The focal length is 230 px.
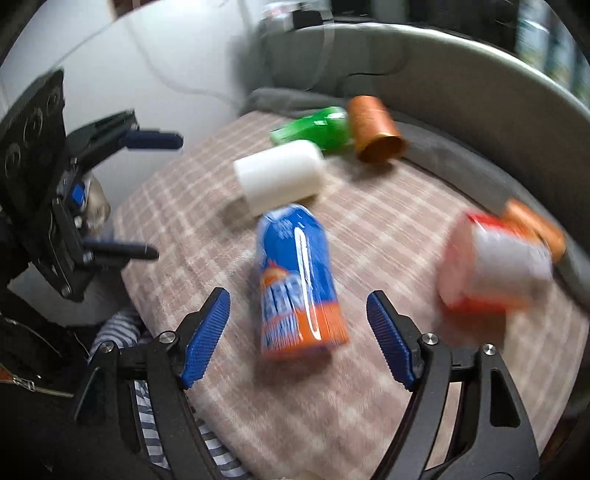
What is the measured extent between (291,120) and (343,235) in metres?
0.31

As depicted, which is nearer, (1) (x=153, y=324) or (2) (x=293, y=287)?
(2) (x=293, y=287)

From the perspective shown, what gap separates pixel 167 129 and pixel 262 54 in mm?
304

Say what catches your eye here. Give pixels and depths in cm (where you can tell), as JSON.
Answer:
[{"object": "checked cloth", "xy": [387, 388], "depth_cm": 14.5}, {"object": "orange cup", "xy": [535, 225]}]

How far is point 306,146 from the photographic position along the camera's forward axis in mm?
251

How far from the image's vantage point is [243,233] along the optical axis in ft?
0.90

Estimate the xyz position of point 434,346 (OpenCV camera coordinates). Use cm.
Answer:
(5.2, 4.2, 6.6)

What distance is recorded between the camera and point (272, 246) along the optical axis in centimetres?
17.7

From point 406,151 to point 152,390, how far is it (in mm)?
365

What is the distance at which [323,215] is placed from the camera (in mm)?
272

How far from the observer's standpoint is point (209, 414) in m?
0.15

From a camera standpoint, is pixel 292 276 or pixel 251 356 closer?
pixel 292 276

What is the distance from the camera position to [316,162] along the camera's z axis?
0.810ft

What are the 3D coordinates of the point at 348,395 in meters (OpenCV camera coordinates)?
(0.043, 0.133, 0.149)

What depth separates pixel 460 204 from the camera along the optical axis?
0.795 feet

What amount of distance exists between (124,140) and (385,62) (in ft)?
1.18

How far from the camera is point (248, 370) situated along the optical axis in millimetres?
175

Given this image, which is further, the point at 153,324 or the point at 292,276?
the point at 153,324
